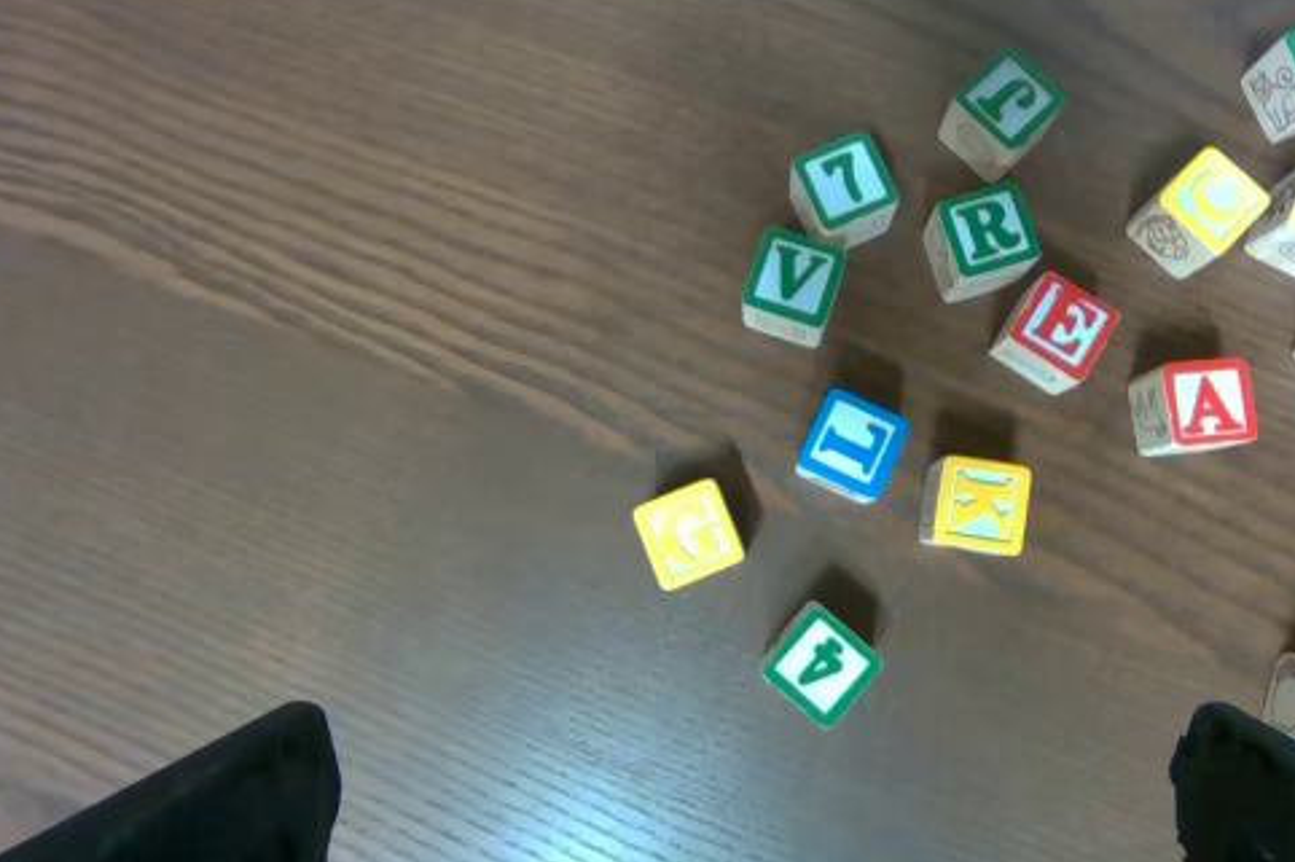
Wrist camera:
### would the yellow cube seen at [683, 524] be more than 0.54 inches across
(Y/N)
Y

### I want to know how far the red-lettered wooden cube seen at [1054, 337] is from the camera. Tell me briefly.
Close to 12 inches.

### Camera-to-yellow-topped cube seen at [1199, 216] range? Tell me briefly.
The depth is 12 inches.

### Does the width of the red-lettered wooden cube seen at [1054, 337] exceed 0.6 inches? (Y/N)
Y

